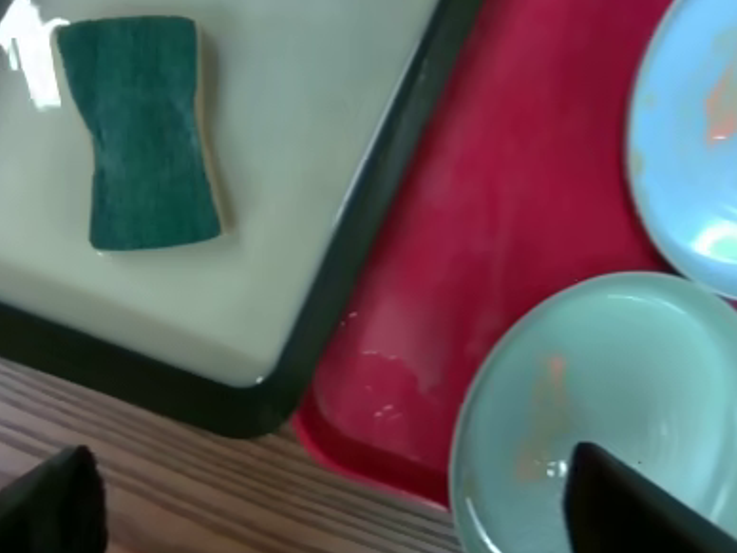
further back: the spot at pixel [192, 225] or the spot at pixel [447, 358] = The spot at pixel [447, 358].
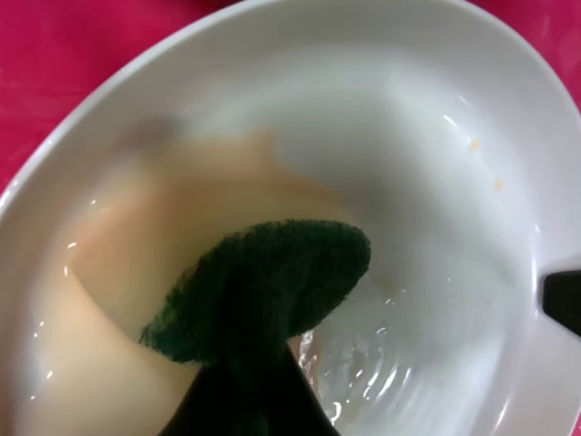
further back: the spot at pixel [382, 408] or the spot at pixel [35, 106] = The spot at pixel [382, 408].
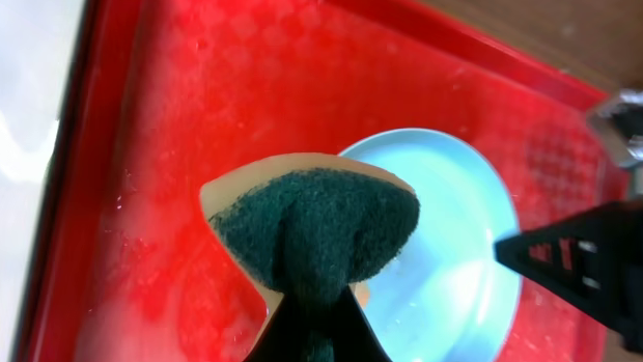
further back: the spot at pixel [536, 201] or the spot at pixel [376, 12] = The spot at pixel [536, 201].
